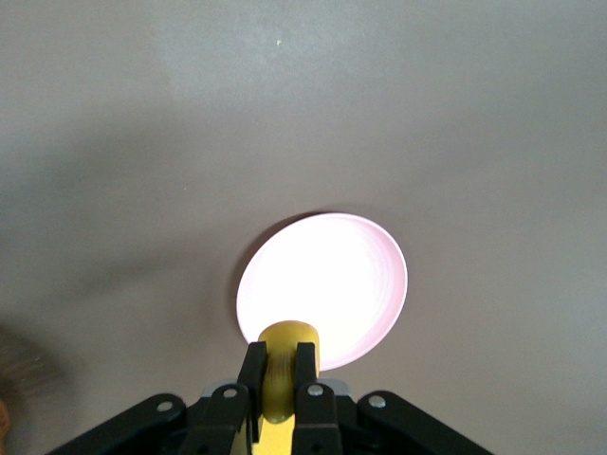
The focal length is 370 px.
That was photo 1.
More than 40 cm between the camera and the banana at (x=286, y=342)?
Nope
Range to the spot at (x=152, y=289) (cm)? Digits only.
37.7
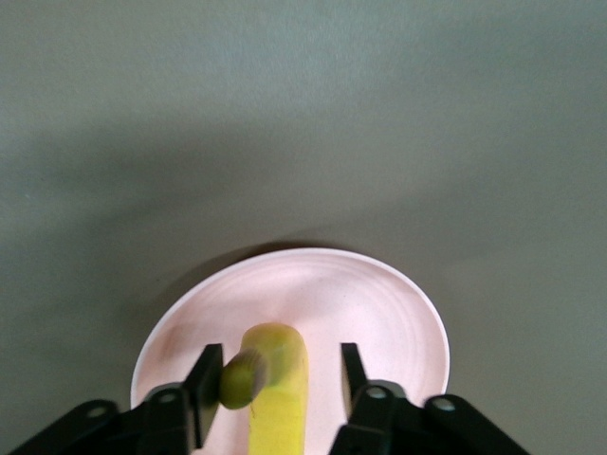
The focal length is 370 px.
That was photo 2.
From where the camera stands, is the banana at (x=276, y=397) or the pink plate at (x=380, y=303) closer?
banana
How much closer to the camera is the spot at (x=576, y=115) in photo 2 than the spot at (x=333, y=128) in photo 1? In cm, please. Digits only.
14.3
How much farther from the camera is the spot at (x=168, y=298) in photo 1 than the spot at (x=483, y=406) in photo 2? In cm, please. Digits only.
9.8
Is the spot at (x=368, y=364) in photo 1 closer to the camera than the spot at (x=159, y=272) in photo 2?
Nope
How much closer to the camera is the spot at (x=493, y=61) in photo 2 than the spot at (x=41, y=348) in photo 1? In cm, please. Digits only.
16.4
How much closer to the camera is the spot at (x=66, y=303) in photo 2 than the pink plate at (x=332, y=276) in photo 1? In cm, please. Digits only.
21.1
